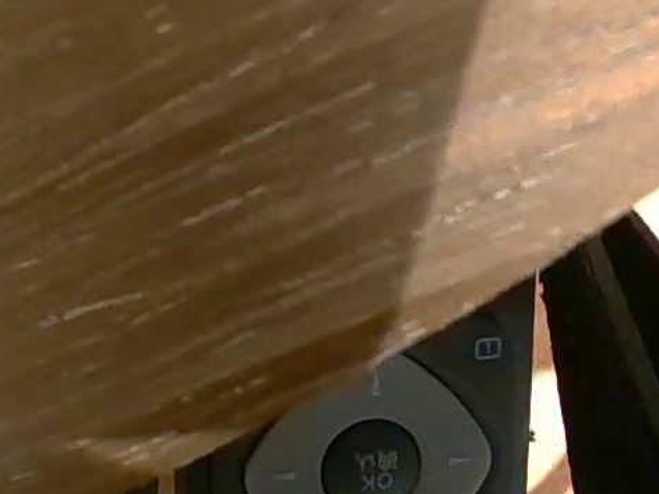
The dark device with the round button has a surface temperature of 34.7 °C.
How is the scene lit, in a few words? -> Bright light with strong shadow
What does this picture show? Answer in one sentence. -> A brown, wood-grained surface fills most of the close-up view, partly covering a dark device with a grey ring of buttons around a round black one.
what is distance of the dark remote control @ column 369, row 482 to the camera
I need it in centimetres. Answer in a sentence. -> The z-distance from the camera to the dark remote control @ column 369, row 482 is 8.8 cm.
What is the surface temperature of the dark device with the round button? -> Its surface temperature is 34.7 °C.
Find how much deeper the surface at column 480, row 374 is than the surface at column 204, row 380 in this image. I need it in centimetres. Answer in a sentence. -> Relative to the camera, the surface at column 480, row 374 is deeper than the surface at column 204, row 380 by 2.1 cm.
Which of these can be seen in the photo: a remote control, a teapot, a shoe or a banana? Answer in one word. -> Remote
